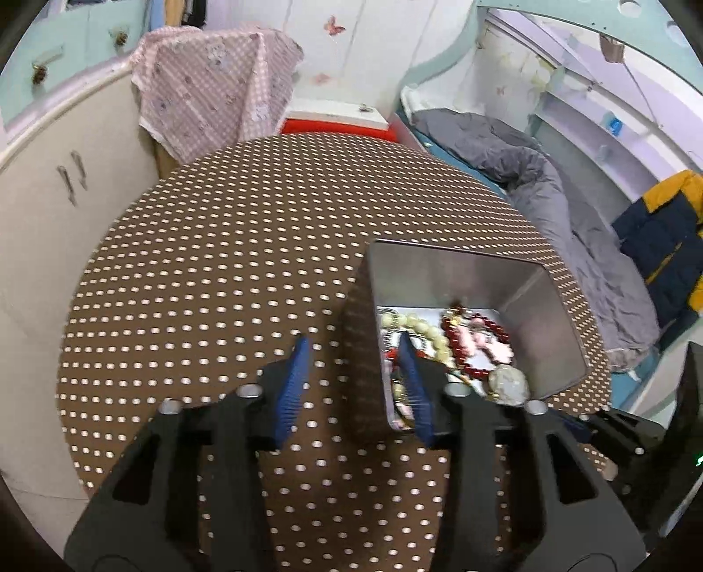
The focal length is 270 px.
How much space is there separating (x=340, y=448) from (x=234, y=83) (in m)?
0.994

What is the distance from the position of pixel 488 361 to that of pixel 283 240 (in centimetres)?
18.9

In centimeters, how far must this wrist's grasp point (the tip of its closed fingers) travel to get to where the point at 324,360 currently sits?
4.0

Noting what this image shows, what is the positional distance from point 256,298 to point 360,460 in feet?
0.402

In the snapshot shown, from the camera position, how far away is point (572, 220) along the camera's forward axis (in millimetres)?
924

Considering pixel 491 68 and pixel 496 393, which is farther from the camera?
pixel 491 68

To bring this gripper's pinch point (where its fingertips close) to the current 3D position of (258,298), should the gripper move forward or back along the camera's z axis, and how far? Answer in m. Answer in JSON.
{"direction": "forward", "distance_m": 0.045}

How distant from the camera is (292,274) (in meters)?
0.195

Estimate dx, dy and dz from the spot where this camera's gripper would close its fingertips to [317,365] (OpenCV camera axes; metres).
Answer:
(-0.022, 0.022, 0.027)

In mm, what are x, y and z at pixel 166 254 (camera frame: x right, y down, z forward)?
(-146, -14, 176)

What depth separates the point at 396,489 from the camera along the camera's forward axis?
11.7cm

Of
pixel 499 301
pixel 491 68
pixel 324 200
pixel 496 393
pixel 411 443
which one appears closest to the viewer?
pixel 411 443

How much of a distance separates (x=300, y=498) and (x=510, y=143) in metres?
1.698

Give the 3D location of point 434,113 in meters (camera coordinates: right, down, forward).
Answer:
(0.449, -0.878, 1.278)

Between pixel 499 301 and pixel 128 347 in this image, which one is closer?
pixel 128 347

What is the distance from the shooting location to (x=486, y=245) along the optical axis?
0.278 metres

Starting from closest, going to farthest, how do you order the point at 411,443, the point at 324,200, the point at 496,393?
the point at 411,443 → the point at 496,393 → the point at 324,200

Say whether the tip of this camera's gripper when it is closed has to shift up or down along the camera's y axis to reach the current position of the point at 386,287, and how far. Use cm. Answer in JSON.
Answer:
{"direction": "up", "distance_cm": 2.5}

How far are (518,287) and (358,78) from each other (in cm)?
165.4

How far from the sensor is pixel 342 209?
0.831 feet

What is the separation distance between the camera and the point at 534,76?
4.195 ft

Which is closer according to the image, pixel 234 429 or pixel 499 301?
pixel 234 429

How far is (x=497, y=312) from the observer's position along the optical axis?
21.5 centimetres

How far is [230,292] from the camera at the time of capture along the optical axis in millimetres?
173

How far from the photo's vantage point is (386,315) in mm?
183

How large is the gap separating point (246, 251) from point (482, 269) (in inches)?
6.72

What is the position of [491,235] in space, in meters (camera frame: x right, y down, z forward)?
(0.166, -0.044, 0.295)
